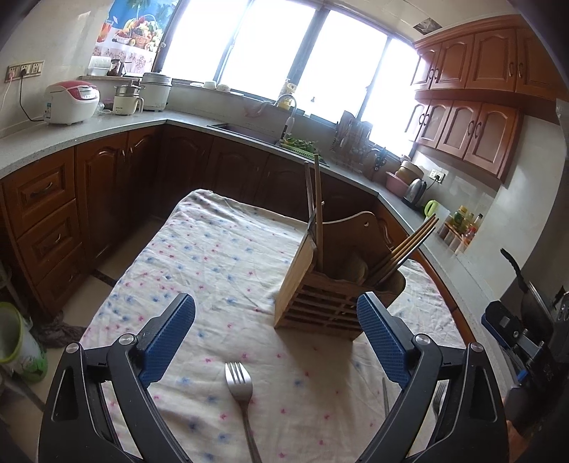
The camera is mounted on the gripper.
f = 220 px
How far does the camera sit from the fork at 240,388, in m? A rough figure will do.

about 0.19 meters

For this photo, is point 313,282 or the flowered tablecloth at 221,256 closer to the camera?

point 313,282

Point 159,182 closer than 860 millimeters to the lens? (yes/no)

no

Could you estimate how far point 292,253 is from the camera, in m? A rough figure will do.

about 0.47 meters

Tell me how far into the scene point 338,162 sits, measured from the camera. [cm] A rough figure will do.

about 156 centimeters

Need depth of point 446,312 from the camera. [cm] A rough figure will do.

about 46 centimeters

